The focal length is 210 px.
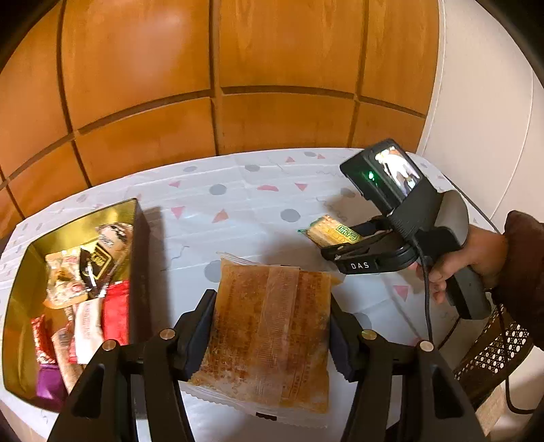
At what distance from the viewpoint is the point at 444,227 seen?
0.112 m

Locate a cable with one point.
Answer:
[427,306]

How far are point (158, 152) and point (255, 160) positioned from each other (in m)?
0.240

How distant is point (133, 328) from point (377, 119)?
2.437 ft

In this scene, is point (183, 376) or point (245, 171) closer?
point (183, 376)

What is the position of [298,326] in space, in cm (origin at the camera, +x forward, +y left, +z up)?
(9.2, -1.4, -4.3)

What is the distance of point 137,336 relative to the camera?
13.6 cm

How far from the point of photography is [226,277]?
0.356 feet

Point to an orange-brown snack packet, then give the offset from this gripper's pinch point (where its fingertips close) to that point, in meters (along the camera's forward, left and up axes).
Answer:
(269, 337), offset (-0.040, -0.001, -0.012)

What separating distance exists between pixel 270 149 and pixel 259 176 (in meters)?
0.170

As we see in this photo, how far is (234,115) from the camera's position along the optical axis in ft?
1.404

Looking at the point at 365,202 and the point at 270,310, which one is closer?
the point at 270,310

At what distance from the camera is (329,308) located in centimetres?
9.6

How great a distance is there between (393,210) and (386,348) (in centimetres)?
11.6

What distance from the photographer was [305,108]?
45.7cm

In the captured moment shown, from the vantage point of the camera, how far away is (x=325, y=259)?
261 millimetres

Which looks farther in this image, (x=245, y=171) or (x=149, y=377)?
(x=245, y=171)

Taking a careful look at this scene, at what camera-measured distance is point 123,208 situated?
0.251m

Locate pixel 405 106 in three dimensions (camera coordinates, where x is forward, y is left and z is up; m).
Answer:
(0.491, -0.465, 0.442)
